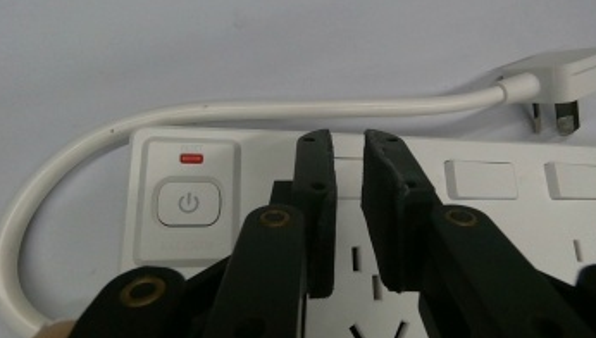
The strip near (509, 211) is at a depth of 129 mm.
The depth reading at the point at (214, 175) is 117 mm.
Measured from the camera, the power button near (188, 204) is 114 mm away.
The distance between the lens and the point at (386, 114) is 146 mm.
